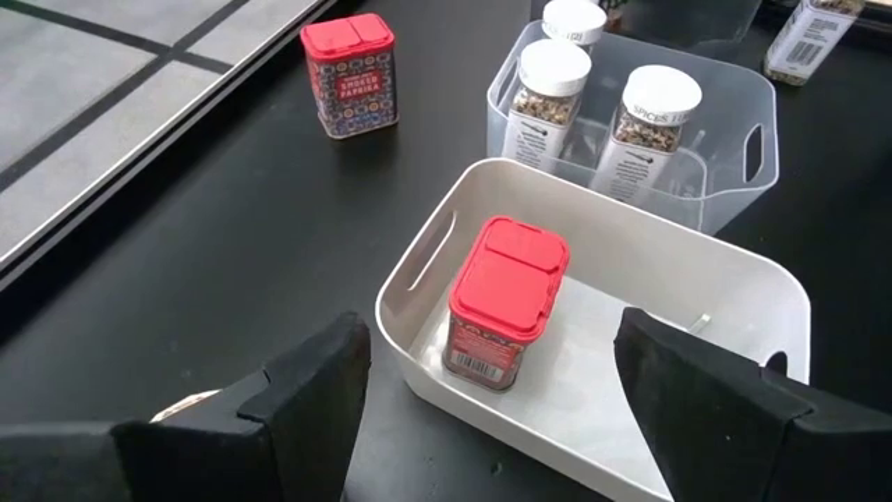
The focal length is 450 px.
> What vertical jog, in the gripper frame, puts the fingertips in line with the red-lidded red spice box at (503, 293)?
The TCP, moving up or down in gripper coordinates to center on the red-lidded red spice box at (503, 293), needs to go 3.6 cm down.
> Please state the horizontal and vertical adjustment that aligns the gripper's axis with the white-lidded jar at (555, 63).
Move the gripper 5.6 cm to the right and 7.2 cm up.
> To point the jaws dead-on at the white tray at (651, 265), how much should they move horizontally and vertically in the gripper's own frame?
In gripper coordinates, pointing the fingers straight at the white tray at (651, 265) calls for a shift of 11.4 cm to the right and 4.6 cm down.
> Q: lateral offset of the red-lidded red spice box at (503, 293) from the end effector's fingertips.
About 1.5 cm to the right.
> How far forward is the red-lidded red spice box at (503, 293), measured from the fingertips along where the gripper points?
It's 10.2 cm.
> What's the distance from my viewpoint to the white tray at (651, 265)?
Maybe 27.9 cm.
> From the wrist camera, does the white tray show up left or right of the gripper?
From what I can see, right.
